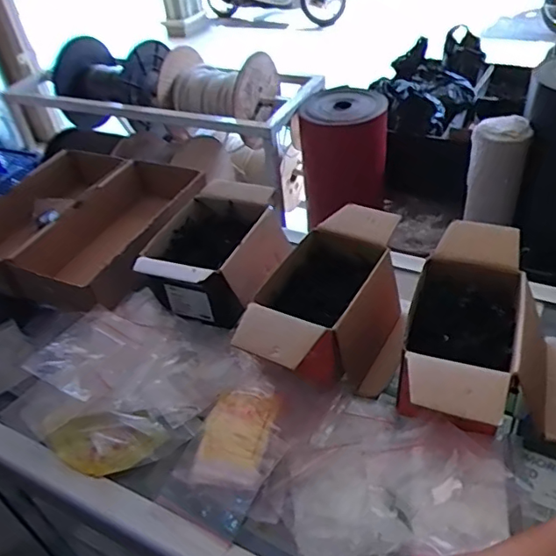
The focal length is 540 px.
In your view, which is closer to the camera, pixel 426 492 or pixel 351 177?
pixel 426 492

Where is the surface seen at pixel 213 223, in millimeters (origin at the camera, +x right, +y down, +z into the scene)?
(-74, -63, 620)

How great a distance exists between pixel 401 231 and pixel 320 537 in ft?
3.986

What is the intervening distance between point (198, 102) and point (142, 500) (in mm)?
1444

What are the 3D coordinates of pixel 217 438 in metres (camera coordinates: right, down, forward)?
(-0.050, 0.131, 0.442)

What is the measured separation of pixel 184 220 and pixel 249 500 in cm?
32.3

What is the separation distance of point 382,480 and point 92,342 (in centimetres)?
30.5

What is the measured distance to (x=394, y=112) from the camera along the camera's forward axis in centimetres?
164.5

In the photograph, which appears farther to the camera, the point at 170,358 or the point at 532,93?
the point at 532,93

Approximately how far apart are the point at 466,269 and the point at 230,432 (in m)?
0.252

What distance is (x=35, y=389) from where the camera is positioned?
52.0 cm

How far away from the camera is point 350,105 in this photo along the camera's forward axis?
58.30 inches

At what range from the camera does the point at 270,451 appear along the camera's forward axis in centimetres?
42.8

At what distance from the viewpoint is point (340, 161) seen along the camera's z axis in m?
1.520

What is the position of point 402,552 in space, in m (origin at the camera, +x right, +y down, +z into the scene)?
(0.084, 0.184, 0.363)

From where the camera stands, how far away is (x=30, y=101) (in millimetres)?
1847

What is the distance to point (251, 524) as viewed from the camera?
0.394 m

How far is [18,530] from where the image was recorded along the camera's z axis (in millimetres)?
1531

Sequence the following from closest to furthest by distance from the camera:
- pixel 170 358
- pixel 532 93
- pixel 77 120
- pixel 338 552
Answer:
pixel 338 552 < pixel 170 358 < pixel 532 93 < pixel 77 120

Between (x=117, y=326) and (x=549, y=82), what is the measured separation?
1.057m

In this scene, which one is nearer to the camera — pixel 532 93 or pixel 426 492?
pixel 426 492

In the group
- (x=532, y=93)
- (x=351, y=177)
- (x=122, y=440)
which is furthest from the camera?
(x=351, y=177)

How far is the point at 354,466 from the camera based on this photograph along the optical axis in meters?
0.418
